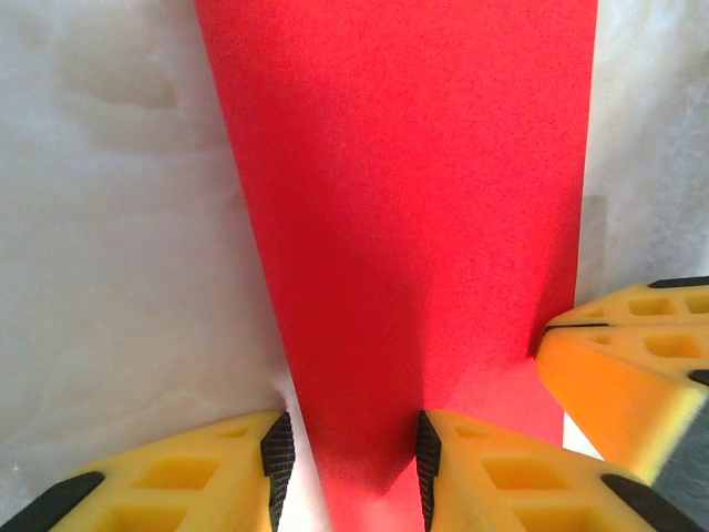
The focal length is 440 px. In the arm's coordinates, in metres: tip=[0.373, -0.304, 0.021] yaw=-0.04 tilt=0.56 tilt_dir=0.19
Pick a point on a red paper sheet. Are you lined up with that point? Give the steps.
Red paper sheet: pixel (407, 135)
Where the gripper would land: (342, 419)
Offset right in the picture ≈ 0.014 m
Offset up in the picture ≈ 0.061 m
Picture right, in the arm's axes = (cos(yaw), sin(yaw)) = (cos(-0.04), sin(-0.04)) = (0.999, -0.040)
Picture up, in the arm's axes = (-sin(yaw), cos(yaw)) = (0.040, 0.999)
Move = offset right * picture right + offset up * picture up = 0.014 * (0.999, -0.040) + 0.061 * (0.040, 0.999) = (0.016, 0.060) m
Target = tip + move = (0.373, -0.304) + (0.016, 0.060) = (0.389, -0.244) m
Length of the move = sqrt(0.016^2 + 0.060^2) = 0.062 m
Lined up (within 0.02 m)? 0.062 >= 0.02, so no
